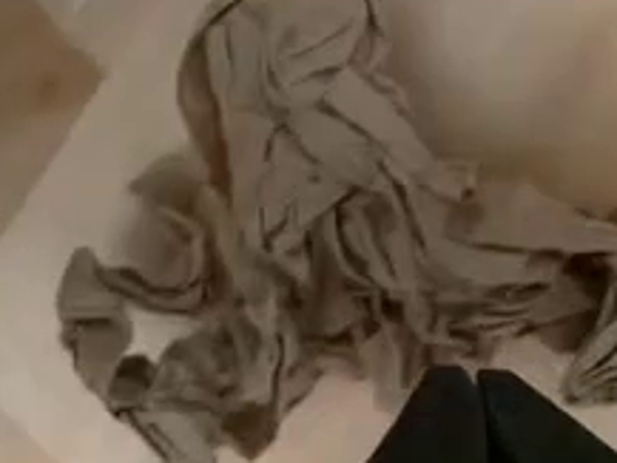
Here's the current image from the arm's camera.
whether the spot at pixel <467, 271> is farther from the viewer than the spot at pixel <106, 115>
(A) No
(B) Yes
A
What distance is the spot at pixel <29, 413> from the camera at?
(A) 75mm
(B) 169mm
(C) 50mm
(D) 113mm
B
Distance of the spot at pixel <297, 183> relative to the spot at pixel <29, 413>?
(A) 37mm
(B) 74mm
B
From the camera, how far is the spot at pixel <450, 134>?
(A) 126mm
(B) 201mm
A
